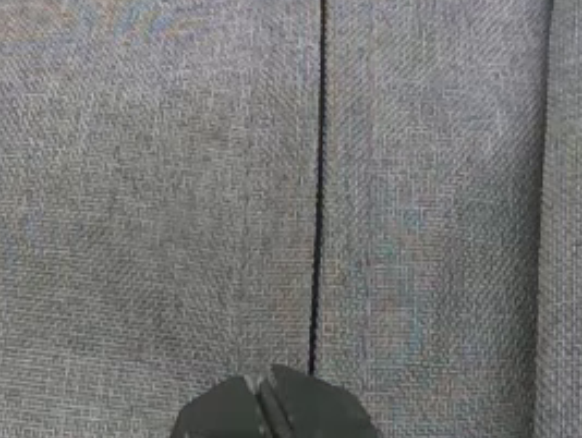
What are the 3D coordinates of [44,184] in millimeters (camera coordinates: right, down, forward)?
(-33, -5, 114)

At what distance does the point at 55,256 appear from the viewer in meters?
0.11

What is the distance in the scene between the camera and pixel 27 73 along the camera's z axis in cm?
12.7

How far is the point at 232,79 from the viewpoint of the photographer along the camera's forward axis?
0.12m

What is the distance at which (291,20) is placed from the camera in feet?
0.44

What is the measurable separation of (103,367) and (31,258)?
18 millimetres

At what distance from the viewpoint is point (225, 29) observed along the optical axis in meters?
0.13

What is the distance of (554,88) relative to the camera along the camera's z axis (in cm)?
12.2

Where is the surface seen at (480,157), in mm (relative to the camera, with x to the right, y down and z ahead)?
(24, -8, 117)

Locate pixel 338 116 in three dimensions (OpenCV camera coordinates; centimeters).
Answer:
(0.6, -1.4, 12.1)

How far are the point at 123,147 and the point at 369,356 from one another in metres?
0.04

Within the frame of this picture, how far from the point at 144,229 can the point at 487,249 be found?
42 millimetres

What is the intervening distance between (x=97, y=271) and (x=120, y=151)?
1.9 cm

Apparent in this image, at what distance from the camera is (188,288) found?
4.15 inches

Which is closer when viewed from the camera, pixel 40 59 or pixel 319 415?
pixel 319 415

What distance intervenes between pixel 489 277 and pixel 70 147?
58 millimetres

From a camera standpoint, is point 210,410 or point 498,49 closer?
point 210,410

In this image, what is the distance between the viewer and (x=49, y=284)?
10.5cm

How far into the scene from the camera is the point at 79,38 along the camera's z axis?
0.432 ft

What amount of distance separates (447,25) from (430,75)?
0.01 m

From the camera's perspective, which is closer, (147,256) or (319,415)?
(319,415)
